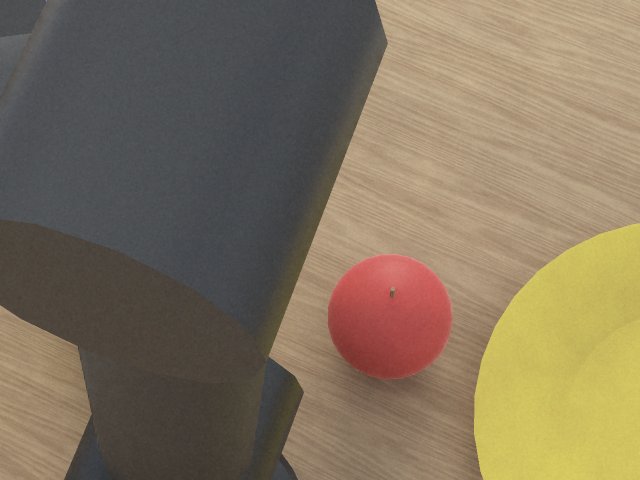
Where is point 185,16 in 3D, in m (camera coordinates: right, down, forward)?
(-0.034, -0.056, 0.397)

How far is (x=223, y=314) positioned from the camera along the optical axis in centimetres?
38.7

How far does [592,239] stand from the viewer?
962 mm

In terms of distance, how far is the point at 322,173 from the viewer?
418 mm

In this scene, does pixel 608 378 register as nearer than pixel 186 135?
No

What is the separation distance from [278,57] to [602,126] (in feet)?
2.099

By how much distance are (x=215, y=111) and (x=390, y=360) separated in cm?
52.1

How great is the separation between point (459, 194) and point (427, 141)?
0.136ft

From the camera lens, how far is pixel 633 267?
0.960 metres

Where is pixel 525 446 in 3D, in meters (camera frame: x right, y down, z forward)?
(0.118, 0.119, 0.917)

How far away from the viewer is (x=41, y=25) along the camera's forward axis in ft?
1.377

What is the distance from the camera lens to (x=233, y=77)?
0.395 meters

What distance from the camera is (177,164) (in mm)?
383

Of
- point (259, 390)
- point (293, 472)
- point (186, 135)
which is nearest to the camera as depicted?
point (186, 135)

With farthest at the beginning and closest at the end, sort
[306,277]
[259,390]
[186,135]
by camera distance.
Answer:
[306,277] → [259,390] → [186,135]

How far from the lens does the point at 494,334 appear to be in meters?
0.938

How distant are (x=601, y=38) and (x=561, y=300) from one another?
19.2 cm

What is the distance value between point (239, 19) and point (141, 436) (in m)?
0.238

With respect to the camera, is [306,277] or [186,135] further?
[306,277]

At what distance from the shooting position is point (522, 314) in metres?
0.945

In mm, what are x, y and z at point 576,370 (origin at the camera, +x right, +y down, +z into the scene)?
(152, 77, 943)

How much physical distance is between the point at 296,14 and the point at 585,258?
58.1 cm
